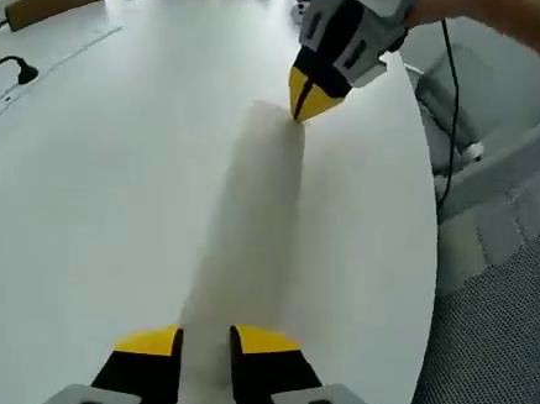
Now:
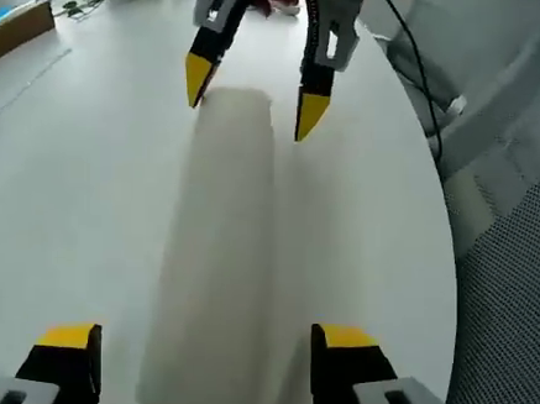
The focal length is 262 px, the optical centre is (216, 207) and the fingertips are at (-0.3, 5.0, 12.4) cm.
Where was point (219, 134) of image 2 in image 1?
[258, 146]
